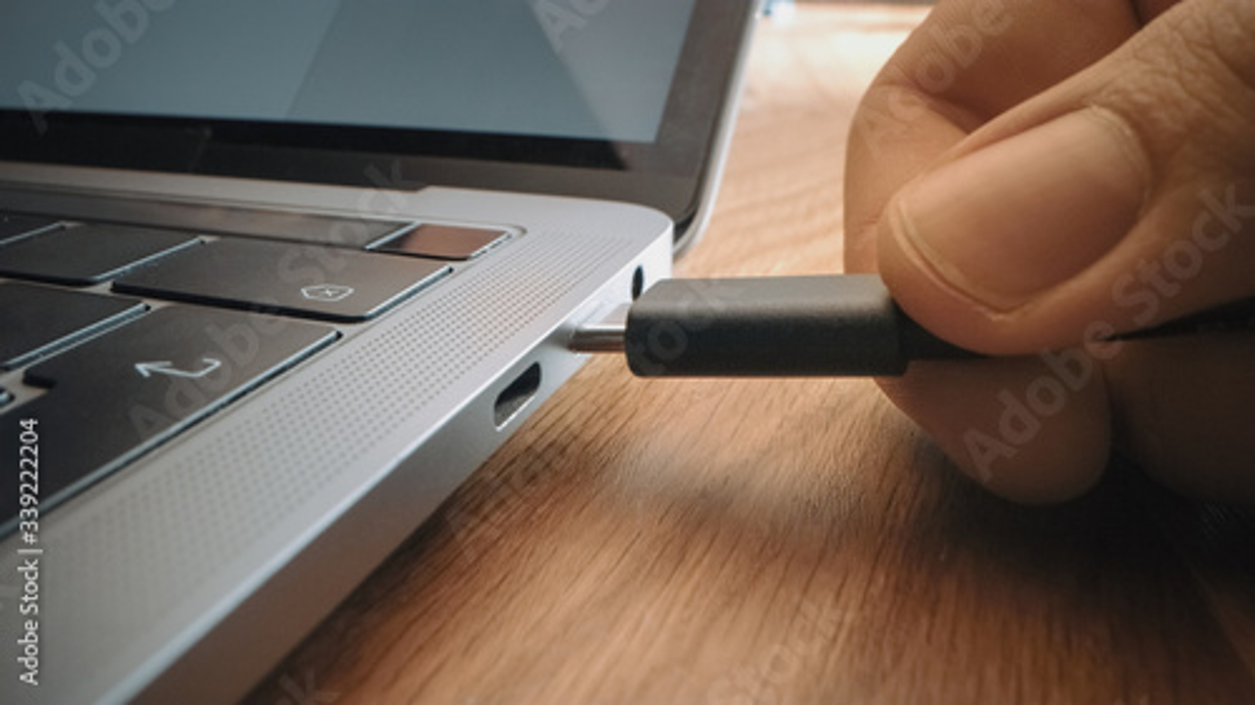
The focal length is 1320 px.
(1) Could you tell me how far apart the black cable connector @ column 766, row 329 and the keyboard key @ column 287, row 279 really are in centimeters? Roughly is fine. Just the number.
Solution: 4
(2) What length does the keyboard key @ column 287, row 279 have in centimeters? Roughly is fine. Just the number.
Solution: 3
